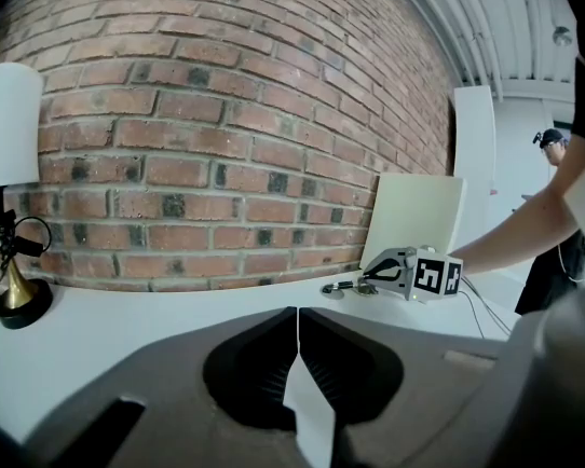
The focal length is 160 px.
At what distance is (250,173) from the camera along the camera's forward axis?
29.5 centimetres

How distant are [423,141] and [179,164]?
0.927m

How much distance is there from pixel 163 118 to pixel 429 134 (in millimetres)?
1029

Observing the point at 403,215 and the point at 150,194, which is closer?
the point at 150,194

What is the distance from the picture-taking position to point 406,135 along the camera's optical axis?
0.490 m

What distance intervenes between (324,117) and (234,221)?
31.0cm

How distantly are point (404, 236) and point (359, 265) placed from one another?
0.185 m

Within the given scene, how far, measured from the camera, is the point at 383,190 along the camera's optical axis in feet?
1.465

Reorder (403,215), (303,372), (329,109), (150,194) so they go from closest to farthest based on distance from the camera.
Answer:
1. (303,372)
2. (150,194)
3. (329,109)
4. (403,215)

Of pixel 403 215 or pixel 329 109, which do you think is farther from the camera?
pixel 403 215

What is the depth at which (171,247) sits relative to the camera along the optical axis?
0.863 feet

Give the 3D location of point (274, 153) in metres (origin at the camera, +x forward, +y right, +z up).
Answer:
(0.303, -0.036, 0.160)

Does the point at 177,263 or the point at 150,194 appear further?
the point at 177,263

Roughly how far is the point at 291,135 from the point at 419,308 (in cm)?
50.6

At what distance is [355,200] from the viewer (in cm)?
44.4

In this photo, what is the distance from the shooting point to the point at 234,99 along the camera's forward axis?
0.236 meters

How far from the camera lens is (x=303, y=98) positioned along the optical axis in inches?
11.42

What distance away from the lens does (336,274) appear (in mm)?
492

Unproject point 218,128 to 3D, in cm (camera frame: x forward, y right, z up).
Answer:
(24.3, -13.1, 18.4)

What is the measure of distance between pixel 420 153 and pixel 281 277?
789 millimetres

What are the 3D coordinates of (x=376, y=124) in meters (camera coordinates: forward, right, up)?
(0.404, 0.254, 0.335)

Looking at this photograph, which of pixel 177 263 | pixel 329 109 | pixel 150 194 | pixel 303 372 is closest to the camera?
pixel 303 372

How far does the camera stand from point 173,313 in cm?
22.9
